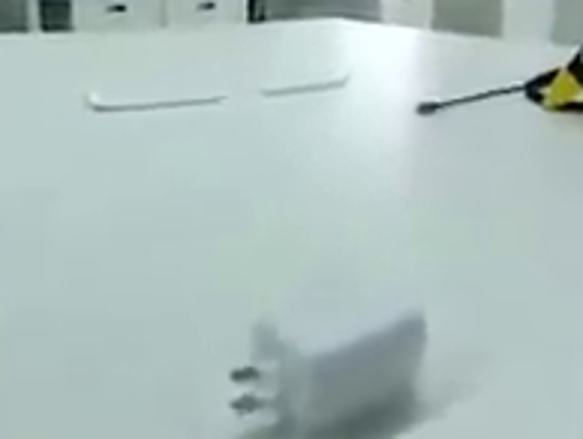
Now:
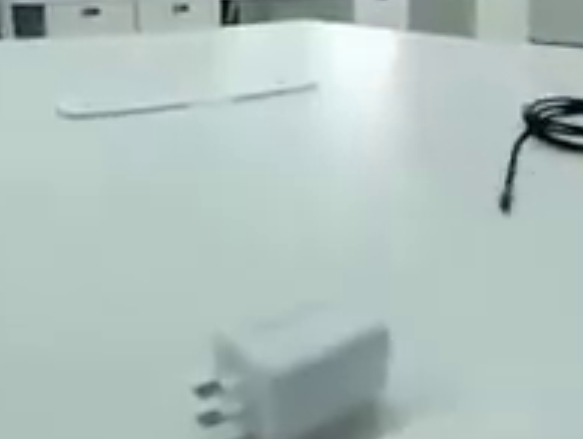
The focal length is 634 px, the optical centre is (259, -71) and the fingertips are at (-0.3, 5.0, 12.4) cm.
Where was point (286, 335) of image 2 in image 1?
[322, 321]
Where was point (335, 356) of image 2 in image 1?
[371, 342]
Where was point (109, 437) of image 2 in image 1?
[141, 423]
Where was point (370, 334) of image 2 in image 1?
[406, 321]
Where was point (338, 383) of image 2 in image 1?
[373, 369]
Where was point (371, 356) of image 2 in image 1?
[406, 342]
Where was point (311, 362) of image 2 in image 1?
[348, 347]
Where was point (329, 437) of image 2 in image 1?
[362, 424]
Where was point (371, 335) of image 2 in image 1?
[407, 321]
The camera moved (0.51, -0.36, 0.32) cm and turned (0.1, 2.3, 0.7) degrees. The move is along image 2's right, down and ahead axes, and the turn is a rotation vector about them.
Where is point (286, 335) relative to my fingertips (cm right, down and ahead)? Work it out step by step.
Match in image 1: (322, 321)
Lens distortion: too large to triangulate
Estimated depth ~ 16.4 cm
Right of the camera ~ 0.8 cm
Down from the camera ~ 12.3 cm
From the fingertips = (right, down, depth) - fingertips = (0.8, 12.3, 16.4) - (-0.3, 5.0, 12.4) = (1.1, 7.3, 4.0) cm
Is that point where the fingertips would close? no
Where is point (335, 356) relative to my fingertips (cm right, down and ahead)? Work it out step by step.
Match in image 1: (371, 342)
Lens distortion: too large to triangulate
Estimated depth ~ 15.6 cm
Right of the camera ~ 2.2 cm
Down from the camera ~ 12.6 cm
From the fingertips = (right, down, depth) - fingertips = (2.2, 12.6, 15.6) - (-0.3, 5.0, 12.4) = (2.5, 7.6, 3.2) cm
Is that point where the fingertips would close? no
